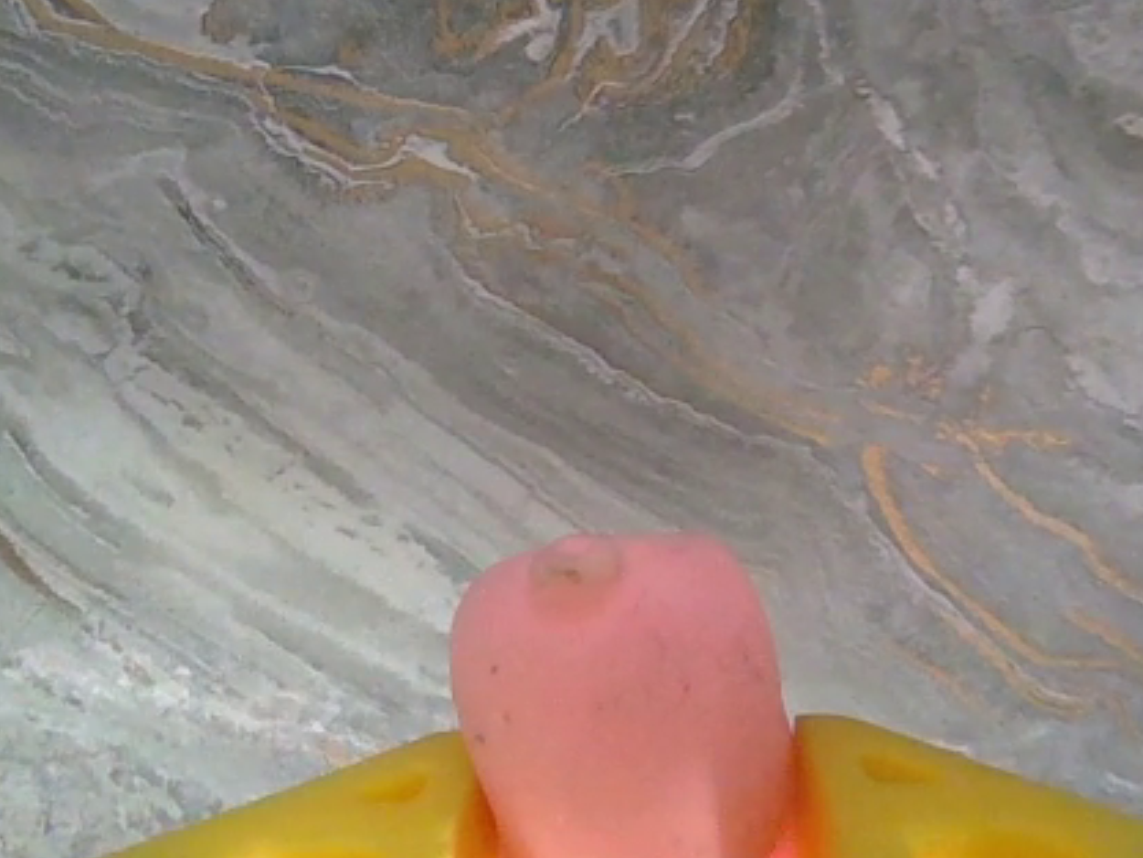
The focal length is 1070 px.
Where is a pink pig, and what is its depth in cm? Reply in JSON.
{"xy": [623, 725], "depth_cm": 7.8}
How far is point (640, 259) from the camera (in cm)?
15.7
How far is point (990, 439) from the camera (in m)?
0.160
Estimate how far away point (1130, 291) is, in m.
0.158
